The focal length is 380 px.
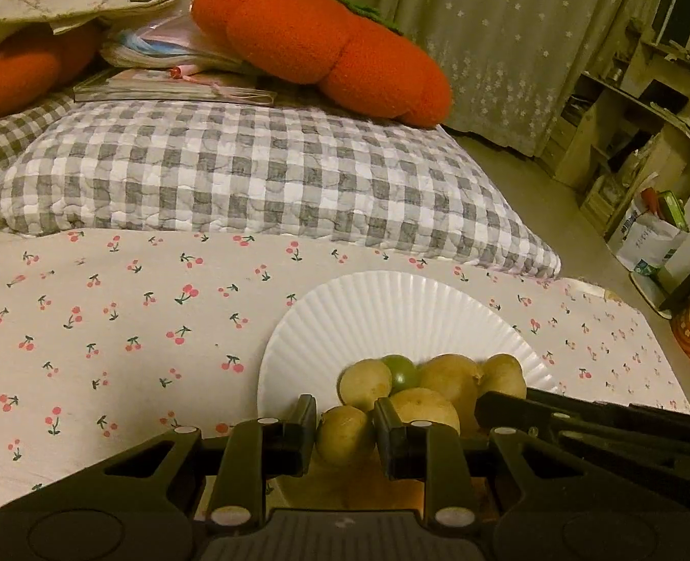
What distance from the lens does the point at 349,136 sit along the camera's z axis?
0.353m

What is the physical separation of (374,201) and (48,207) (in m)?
0.285

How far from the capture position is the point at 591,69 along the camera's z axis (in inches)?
65.67

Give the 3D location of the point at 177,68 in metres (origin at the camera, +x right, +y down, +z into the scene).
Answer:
(-0.204, -0.267, 0.385)

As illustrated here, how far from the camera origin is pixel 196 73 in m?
0.421

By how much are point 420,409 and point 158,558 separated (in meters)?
0.137

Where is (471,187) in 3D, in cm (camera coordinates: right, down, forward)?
(12.7, -9.6, 36.3)

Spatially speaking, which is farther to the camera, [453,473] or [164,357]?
[164,357]

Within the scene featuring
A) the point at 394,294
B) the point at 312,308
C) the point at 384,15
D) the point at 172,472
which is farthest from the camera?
the point at 384,15

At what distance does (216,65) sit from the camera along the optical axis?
42.5 centimetres

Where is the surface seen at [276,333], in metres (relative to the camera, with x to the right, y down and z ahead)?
(-0.033, 0.025, 0.177)

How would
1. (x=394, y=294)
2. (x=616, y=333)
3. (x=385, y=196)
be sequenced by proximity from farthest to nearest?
1. (x=616, y=333)
2. (x=385, y=196)
3. (x=394, y=294)

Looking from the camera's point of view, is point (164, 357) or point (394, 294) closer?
point (164, 357)

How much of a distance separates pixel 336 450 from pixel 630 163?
1.857 m

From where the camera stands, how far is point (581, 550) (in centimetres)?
4.0

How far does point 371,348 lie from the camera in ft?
0.728

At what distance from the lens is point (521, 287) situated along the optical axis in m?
0.351

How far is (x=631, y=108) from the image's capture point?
1.483 m

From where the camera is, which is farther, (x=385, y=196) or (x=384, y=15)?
(x=384, y=15)

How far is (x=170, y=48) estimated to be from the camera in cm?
39.7

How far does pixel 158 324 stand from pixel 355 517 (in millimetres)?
210

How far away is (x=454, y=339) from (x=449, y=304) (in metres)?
0.024

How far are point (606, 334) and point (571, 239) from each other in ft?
4.145
